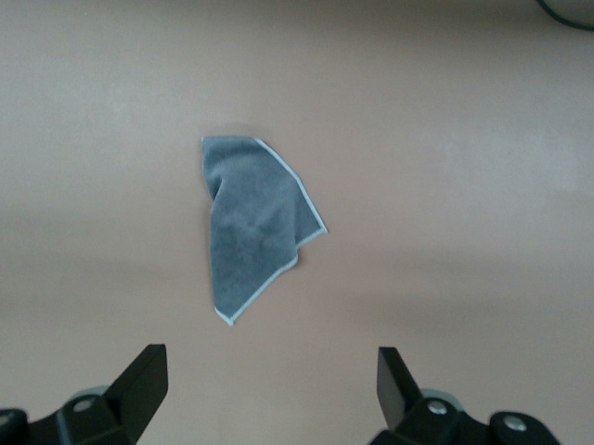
Q1. Tell me how far the end effector's fingertips are from the towel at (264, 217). [centimetres] Roughly is fine.
A1. 38 centimetres

